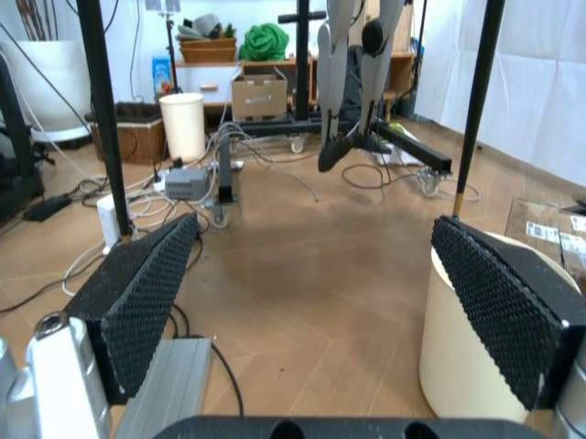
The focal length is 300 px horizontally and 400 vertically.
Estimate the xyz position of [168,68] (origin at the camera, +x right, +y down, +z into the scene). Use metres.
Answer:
(-0.900, -0.842, 2.177)

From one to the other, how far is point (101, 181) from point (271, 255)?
1.122 meters

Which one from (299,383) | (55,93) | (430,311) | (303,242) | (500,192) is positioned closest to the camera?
(430,311)

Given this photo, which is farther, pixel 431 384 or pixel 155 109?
pixel 155 109

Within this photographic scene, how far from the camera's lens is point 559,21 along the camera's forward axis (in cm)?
132.0

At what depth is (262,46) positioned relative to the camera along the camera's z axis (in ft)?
6.783

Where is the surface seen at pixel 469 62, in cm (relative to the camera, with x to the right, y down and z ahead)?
(110.9, -73.4, 182.4)

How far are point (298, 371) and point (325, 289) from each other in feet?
0.856

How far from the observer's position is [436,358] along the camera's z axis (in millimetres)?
573

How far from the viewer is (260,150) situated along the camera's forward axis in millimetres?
1955

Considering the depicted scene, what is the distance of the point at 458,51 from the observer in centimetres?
189.8

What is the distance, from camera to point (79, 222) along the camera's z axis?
4.137ft

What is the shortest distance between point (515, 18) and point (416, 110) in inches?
34.84

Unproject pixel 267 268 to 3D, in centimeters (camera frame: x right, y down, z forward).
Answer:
(-7.5, 12.0, 99.7)

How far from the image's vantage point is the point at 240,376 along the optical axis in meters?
0.686

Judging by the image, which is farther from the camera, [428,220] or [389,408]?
[428,220]

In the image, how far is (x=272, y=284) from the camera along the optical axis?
93.1 centimetres

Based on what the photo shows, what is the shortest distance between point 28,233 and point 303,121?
1.418 meters

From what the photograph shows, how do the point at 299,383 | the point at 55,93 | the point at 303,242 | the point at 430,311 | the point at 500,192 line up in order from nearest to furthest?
1. the point at 430,311
2. the point at 299,383
3. the point at 303,242
4. the point at 500,192
5. the point at 55,93

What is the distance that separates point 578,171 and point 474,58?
741 mm

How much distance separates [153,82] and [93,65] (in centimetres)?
170.2

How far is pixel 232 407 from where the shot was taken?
2.059 ft
